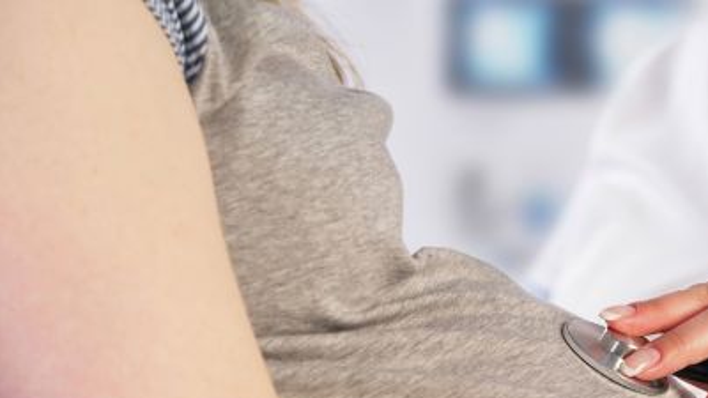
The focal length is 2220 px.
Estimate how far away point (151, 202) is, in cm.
64.9
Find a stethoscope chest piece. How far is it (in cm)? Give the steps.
Pixel: (607, 354)
Edges: (563, 324), (662, 393)
Size in pixels = √((662 - 563)² + (393 - 324)²) = 121 px
Actual size ≈ 4.4 cm
Distance = focal length × actual size / size in pixels = 2220 × 4.4 / 121 = 80.7 cm
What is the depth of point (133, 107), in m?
0.655
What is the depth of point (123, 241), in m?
0.641
